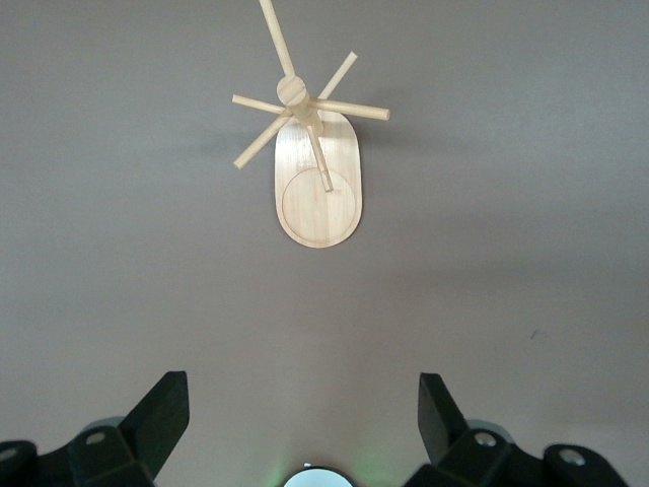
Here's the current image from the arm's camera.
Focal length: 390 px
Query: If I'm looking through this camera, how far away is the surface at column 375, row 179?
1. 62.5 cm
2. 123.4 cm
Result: 1. 62.5 cm
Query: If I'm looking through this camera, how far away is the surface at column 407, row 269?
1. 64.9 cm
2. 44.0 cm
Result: 1. 64.9 cm
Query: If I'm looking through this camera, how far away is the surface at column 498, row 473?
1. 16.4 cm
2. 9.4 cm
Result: 2. 9.4 cm
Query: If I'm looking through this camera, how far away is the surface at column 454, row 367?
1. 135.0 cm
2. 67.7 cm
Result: 2. 67.7 cm
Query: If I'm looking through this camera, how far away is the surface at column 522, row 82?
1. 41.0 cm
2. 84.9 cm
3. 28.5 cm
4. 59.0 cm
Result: 4. 59.0 cm
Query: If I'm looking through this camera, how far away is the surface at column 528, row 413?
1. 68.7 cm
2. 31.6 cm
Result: 1. 68.7 cm
